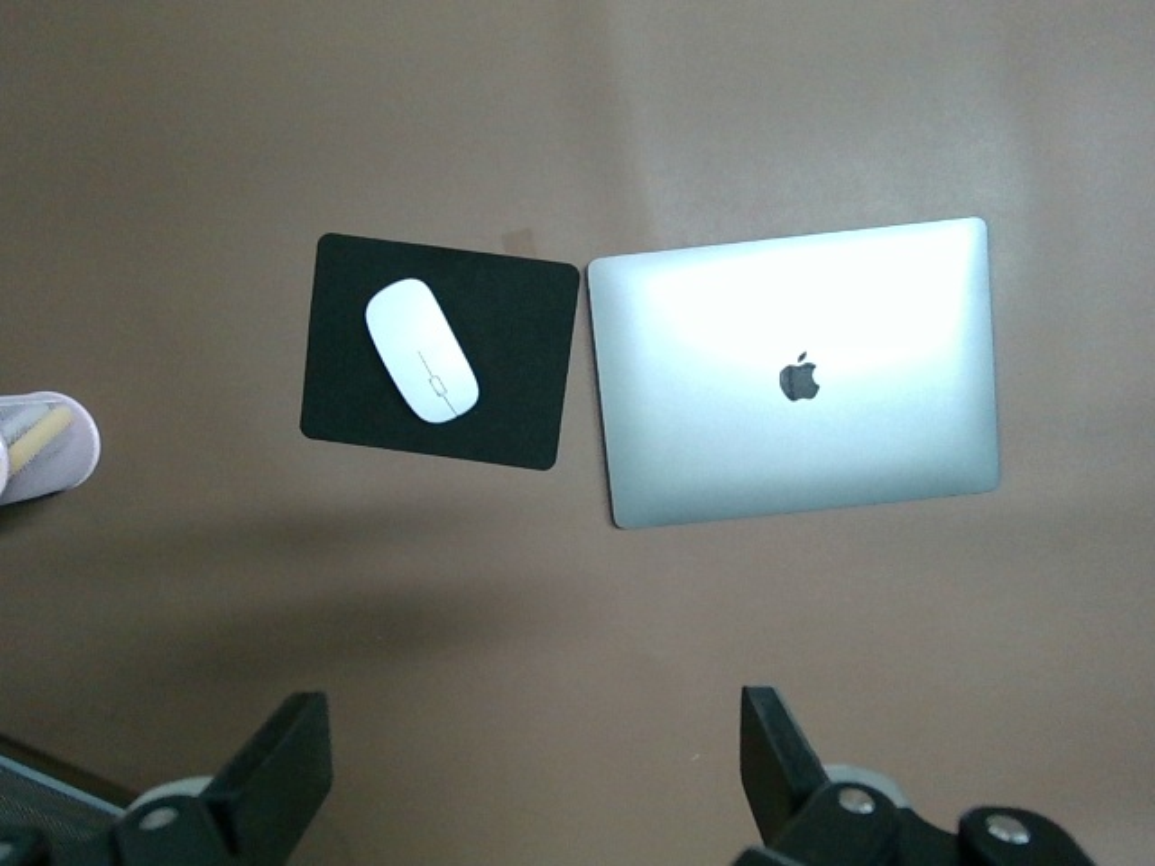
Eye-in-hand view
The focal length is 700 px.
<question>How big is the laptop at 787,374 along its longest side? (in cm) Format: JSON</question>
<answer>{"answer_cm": 30.6}</answer>
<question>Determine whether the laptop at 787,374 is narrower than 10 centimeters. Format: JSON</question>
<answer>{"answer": false}</answer>
